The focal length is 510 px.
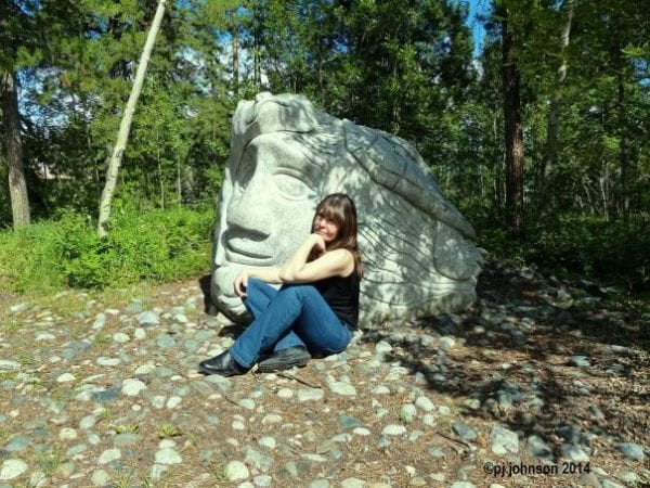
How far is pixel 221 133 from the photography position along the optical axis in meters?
14.9

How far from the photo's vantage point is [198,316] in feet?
17.0

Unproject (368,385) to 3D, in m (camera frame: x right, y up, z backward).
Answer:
(0.32, -1.05, -3.79)

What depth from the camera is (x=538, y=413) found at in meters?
3.36

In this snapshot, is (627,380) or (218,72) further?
(218,72)

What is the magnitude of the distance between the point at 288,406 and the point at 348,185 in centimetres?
223

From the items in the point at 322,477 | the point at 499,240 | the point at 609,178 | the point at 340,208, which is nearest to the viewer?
the point at 322,477

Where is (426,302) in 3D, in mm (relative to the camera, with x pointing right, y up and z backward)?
(1032, -591, -5223)

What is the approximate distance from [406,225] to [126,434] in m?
3.21

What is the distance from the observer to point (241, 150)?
5.24m

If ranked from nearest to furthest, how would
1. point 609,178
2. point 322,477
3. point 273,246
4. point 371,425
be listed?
1. point 322,477
2. point 371,425
3. point 273,246
4. point 609,178

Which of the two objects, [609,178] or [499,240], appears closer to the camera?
[499,240]

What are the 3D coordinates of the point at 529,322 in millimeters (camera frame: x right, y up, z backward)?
(2089, -803, -5242)

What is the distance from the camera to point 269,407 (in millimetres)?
3451

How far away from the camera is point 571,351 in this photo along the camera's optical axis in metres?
4.44

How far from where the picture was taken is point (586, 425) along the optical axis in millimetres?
3229

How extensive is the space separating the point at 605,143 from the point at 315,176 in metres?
3.08

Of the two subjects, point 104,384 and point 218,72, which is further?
point 218,72

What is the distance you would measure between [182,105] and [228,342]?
10955 mm

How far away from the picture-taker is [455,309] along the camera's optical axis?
5.41m

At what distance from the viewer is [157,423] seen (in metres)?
3.21

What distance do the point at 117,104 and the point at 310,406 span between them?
1116 cm

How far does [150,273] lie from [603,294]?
549 cm
